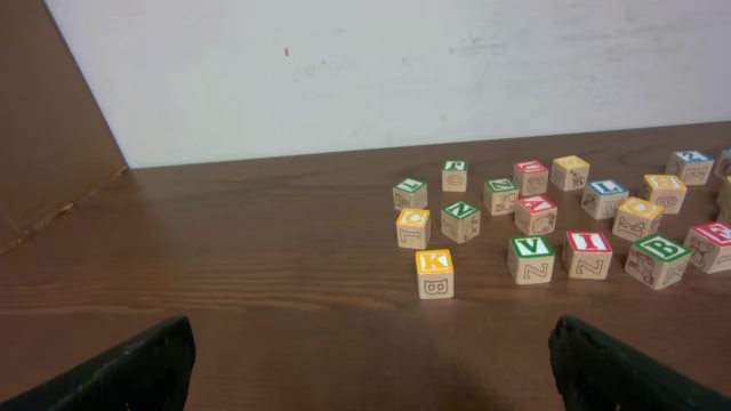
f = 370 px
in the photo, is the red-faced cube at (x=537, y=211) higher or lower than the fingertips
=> higher
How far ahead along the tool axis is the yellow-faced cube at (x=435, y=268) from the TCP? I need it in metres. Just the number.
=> 0.185
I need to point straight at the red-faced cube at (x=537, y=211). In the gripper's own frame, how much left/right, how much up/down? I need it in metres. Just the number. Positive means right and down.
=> (0.166, 0.093)
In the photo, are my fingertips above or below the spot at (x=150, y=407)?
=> above
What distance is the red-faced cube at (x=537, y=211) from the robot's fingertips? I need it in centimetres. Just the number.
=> 31.7
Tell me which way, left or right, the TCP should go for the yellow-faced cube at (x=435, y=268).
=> right
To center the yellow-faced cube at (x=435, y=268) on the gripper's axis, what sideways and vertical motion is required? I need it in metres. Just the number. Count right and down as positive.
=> (0.057, 0.112)
